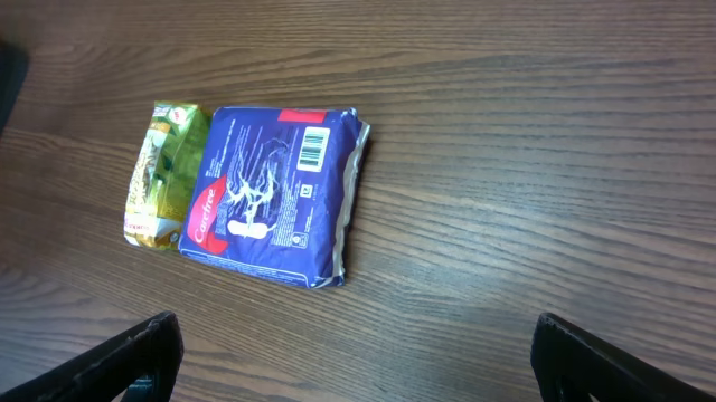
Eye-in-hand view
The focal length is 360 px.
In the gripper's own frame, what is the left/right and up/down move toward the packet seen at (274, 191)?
left: 5.8 centimeters, down: 3.1 centimeters
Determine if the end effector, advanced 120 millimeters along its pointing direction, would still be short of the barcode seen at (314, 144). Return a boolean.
true
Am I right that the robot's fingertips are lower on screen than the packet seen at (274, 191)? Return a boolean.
true
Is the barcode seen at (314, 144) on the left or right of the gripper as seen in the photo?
left
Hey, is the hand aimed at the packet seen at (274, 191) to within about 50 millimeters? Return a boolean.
false
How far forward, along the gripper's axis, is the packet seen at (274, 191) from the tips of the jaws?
about 16.4 centimeters
